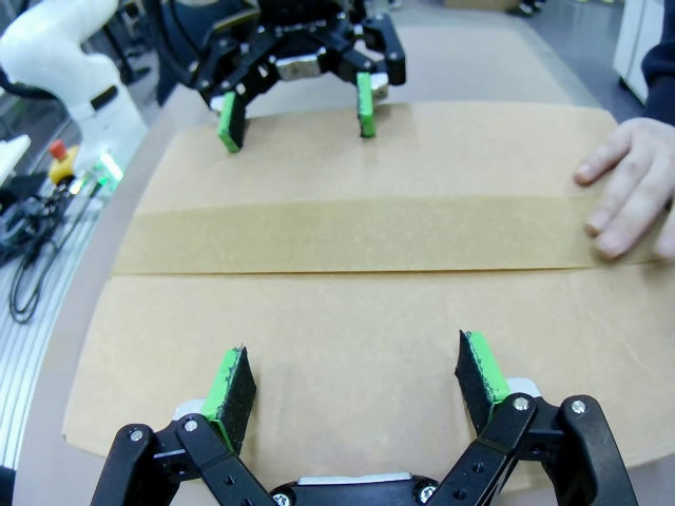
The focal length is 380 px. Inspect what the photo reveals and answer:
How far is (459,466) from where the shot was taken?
7.3 cm

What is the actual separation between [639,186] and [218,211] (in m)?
0.236

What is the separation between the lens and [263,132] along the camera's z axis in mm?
258

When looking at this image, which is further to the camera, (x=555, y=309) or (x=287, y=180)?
(x=287, y=180)

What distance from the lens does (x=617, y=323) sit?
138mm

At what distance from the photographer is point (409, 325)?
0.160 meters

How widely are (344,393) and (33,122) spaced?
3.628 metres

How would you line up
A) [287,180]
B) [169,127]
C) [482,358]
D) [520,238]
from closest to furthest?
[482,358], [520,238], [287,180], [169,127]

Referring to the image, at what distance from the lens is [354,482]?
0.252 ft

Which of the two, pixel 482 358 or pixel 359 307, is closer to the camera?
pixel 482 358

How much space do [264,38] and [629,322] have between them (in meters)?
0.288

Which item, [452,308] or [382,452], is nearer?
[382,452]

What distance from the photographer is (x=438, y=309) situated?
6.38 inches

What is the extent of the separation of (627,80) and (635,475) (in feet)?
9.716

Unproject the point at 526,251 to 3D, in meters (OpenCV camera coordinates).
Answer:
(0.093, -0.005, 0.173)

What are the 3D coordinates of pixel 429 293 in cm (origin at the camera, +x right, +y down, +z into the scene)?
(4.1, 1.4, 16.7)

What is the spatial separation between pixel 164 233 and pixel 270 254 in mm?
70

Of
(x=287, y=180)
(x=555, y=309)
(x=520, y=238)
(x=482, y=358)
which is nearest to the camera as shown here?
(x=482, y=358)

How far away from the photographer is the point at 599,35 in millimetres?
2590

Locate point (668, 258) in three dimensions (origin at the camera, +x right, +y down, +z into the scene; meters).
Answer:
(0.173, -0.001, 0.146)

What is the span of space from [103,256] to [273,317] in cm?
30.2

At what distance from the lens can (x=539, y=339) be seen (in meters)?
0.142

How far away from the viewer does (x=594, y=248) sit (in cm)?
16.8
